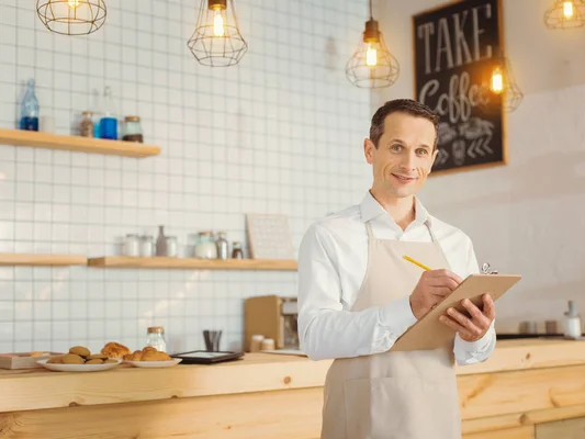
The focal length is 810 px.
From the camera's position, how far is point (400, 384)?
2093 mm

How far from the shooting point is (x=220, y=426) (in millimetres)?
2660

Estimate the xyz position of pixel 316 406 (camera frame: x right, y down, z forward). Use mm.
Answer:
(87, 671, 2901)

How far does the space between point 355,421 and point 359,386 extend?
0.09m

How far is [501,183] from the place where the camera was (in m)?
4.84

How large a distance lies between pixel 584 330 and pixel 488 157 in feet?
3.92

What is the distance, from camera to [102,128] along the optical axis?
4466 mm

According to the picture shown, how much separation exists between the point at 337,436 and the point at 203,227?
2.94 m

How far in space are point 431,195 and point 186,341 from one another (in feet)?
6.10

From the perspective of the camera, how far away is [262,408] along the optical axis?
9.06 feet

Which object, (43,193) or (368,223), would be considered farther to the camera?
(43,193)

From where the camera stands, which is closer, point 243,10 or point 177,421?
point 177,421

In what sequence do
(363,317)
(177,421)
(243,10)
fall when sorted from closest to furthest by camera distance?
(363,317) < (177,421) < (243,10)

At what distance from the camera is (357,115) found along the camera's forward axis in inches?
227

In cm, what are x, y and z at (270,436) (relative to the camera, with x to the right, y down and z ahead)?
(-7, 74, 276)

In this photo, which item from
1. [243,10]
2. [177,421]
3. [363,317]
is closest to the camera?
[363,317]

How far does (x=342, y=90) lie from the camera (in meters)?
5.69

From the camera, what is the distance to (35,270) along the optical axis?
4.30 metres

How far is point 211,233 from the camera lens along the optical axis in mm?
4831

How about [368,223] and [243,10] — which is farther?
[243,10]

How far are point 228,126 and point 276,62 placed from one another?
60cm

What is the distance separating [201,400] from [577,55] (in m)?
3.02

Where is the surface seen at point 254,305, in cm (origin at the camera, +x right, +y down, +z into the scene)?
(-24, 53, 501)
